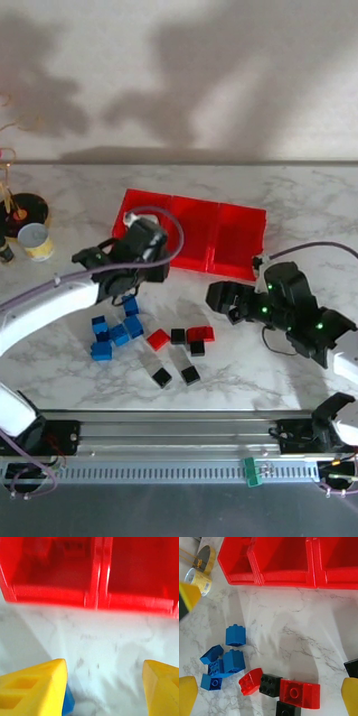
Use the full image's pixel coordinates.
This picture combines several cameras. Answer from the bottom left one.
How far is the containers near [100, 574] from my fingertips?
approximately 118 mm
